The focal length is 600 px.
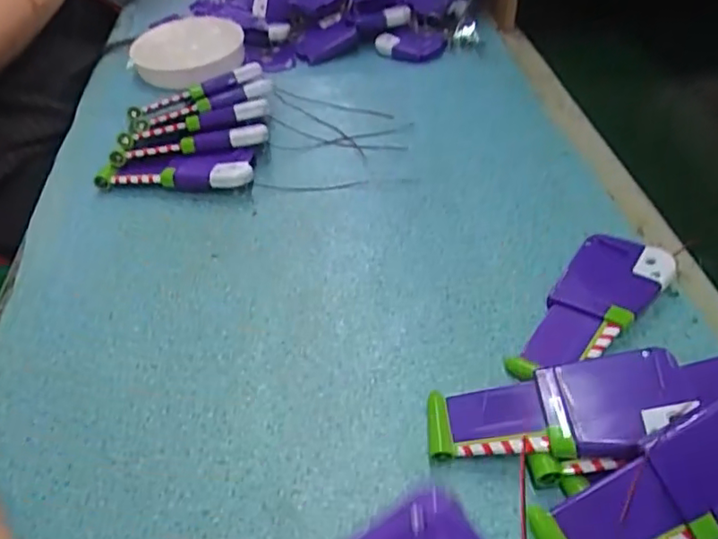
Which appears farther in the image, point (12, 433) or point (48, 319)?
point (48, 319)

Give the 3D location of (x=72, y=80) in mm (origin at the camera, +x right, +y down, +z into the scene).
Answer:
(-354, -234, 736)

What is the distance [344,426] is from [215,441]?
0.215 feet

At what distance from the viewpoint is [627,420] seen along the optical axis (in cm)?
26.3

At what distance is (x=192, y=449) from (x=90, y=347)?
10.1cm

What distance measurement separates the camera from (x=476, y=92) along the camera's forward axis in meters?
0.55

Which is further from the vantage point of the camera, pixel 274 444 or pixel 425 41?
pixel 425 41

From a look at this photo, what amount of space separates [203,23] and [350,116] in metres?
0.22

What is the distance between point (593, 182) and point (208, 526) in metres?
0.34

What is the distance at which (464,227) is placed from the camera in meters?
0.41

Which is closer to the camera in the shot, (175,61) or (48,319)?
(48,319)

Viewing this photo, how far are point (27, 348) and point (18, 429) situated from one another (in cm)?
6.0

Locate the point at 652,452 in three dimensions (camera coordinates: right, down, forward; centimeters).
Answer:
(11.7, 7.3, 23.9)

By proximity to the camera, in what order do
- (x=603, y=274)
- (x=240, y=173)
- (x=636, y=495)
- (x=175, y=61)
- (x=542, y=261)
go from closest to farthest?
(x=636, y=495) → (x=603, y=274) → (x=542, y=261) → (x=240, y=173) → (x=175, y=61)

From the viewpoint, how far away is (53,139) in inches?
29.88

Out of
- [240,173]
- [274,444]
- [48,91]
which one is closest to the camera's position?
[274,444]

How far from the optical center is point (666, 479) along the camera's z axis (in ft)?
0.78

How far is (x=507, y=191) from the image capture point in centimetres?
43.5

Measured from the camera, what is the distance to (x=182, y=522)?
27.2 cm

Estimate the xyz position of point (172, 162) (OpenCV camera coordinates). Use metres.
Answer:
(-0.145, -0.083, 0.462)

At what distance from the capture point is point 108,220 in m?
0.44

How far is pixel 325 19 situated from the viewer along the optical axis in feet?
2.12

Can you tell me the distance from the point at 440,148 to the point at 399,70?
0.16 meters
